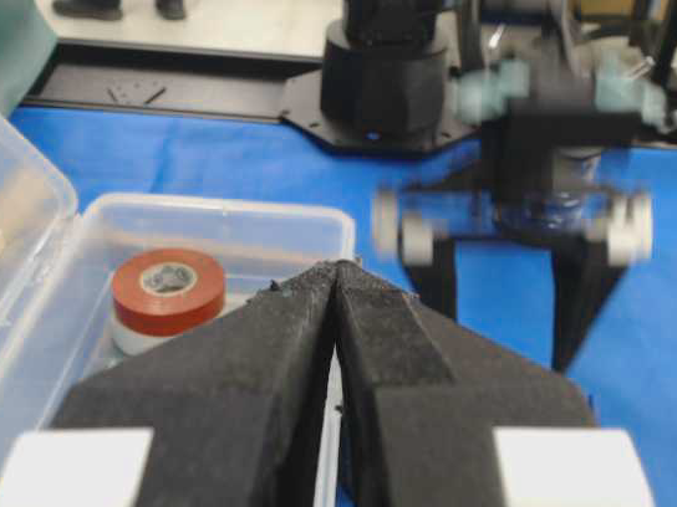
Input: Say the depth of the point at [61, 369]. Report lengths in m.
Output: approx. 0.409 metres
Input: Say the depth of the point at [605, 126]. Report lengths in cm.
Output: approx. 33.7 centimetres
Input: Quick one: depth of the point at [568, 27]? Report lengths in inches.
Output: approx. 14.2 inches
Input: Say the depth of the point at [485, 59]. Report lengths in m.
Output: approx. 0.366 metres
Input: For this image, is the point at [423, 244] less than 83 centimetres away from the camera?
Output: yes
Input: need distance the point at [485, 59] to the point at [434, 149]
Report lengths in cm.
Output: approx. 28.6 centimetres
